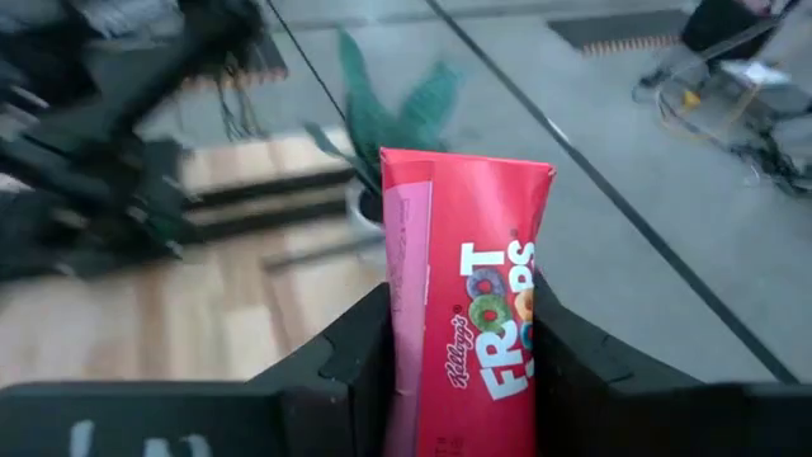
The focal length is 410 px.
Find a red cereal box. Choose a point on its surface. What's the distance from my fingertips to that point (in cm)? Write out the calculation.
Where the fingertips would meet: at (448, 301), depth ≈ 10.9 cm
Red cereal box: at (463, 201), depth ≈ 8.2 cm
Ahead = object depth − fingertip depth = 8.2 − 10.9 = -2.7 cm
Right of the fingertips ≈ 0.0 cm
Down from the fingertips ≈ -2.4 cm
Distance = √(ahead² + right² + down²) = √((-2.7)² + 0.0² + (-2.4)²) = 3.6 cm
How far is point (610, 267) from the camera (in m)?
1.733
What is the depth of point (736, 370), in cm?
149.2
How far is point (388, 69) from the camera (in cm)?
257.0
